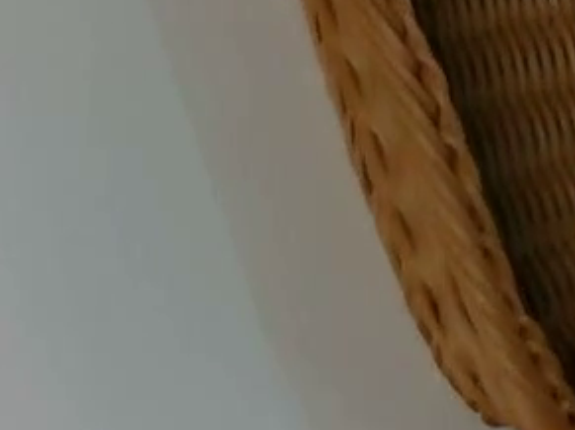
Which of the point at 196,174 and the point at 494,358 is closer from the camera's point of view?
the point at 494,358

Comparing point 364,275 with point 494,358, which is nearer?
point 494,358

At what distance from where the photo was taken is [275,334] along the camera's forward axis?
34.5cm

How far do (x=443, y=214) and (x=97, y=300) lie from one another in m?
0.096

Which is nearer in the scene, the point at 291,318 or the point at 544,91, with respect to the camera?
the point at 291,318

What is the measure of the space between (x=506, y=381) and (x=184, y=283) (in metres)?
0.094

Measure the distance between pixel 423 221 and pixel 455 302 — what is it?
2.2 cm

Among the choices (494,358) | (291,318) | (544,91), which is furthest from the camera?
(544,91)

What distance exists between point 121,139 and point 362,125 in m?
0.069

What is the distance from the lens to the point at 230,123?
0.363m

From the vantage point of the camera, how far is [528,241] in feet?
1.262

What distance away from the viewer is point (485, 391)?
0.321m

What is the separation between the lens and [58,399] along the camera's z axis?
0.311m

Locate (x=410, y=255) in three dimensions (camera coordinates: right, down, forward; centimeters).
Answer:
(3.4, 1.1, 33.5)

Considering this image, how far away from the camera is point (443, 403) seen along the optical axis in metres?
0.360

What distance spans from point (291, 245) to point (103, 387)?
7.3cm

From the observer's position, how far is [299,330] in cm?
34.8

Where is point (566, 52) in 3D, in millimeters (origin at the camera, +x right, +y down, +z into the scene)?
(93, -54, 411)

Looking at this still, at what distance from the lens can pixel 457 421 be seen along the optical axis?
36.0 cm

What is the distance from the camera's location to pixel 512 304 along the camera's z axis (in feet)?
0.963

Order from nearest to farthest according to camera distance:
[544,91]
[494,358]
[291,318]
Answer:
1. [494,358]
2. [291,318]
3. [544,91]

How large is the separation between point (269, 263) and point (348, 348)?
3.4 centimetres

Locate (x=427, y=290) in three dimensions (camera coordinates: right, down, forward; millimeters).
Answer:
(38, 21, 331)
